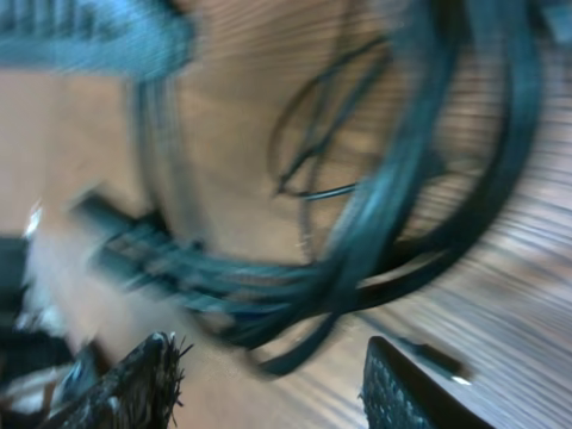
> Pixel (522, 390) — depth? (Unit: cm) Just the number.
19.8
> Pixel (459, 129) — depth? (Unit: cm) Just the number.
23.2
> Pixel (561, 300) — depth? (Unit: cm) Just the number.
19.1
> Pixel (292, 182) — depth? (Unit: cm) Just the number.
31.8
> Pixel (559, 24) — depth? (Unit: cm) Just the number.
20.3
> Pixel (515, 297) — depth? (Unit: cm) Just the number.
20.4
